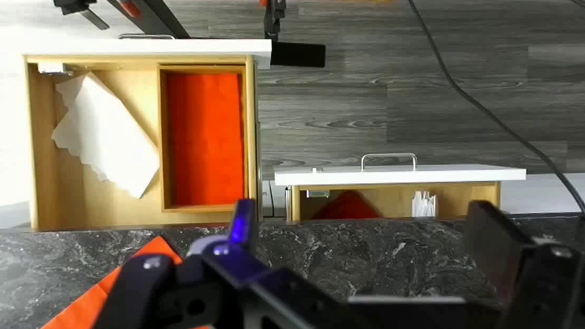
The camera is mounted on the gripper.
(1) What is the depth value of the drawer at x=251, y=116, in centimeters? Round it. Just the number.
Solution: 67
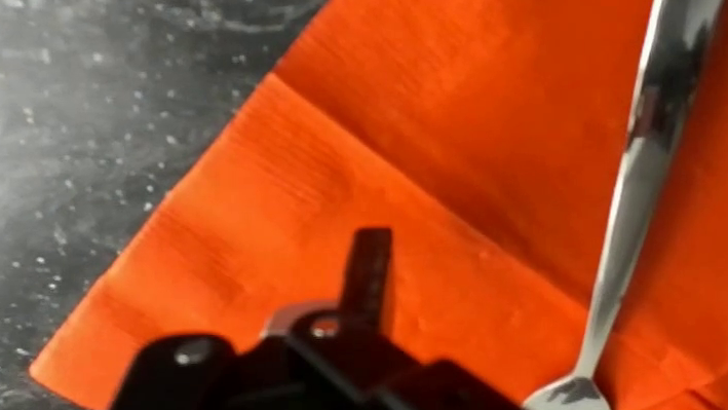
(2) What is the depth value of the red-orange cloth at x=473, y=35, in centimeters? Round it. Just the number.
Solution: 14
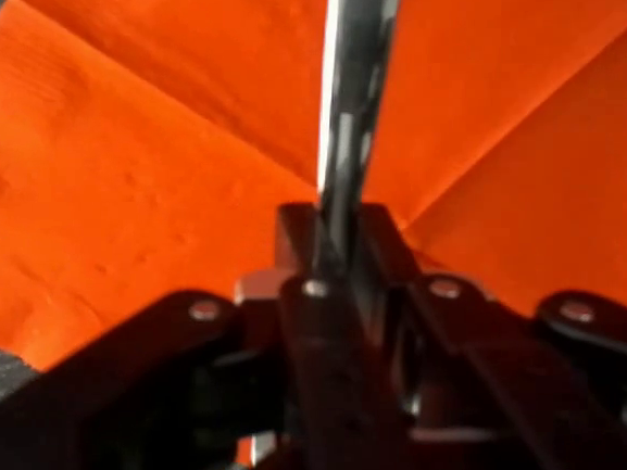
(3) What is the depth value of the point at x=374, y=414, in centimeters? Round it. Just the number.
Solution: 9
